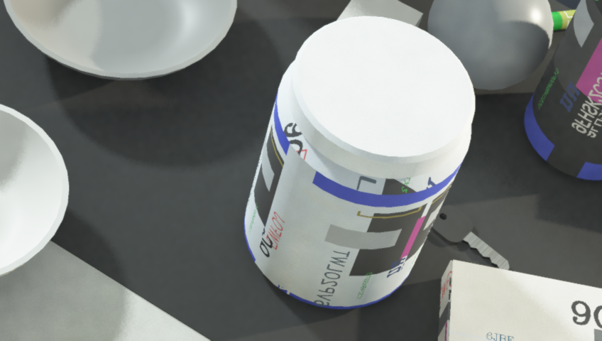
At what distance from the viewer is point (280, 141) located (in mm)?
595

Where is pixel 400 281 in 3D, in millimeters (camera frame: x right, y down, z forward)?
(47, 53, 662)

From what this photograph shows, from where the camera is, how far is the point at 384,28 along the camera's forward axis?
607 mm

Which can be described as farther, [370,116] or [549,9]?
[549,9]

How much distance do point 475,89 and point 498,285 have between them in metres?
0.14

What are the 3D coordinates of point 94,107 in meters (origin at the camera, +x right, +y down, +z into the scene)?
(-0.105, -0.032, 0.706)

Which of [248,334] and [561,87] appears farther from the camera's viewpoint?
[561,87]

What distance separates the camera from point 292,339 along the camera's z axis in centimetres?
64.9

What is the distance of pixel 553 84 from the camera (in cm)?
70.6

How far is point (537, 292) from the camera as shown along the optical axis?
2.192ft

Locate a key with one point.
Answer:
(462, 232)

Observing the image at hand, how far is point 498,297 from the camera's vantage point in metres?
0.66

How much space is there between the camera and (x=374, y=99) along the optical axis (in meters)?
0.58

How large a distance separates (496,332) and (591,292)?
0.06 m

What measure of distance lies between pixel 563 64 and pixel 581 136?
40 millimetres

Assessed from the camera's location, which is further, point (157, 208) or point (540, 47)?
point (540, 47)

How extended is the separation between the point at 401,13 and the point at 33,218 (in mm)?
224

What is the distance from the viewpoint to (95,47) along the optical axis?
72.4 cm
